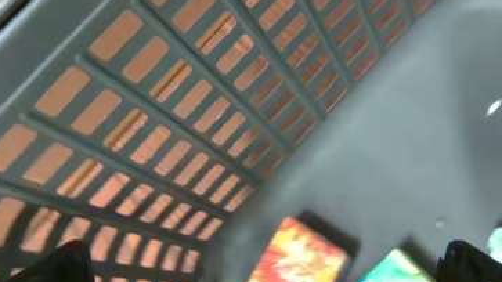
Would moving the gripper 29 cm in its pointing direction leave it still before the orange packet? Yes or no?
No
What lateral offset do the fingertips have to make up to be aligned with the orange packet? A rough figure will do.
Right by 3 cm
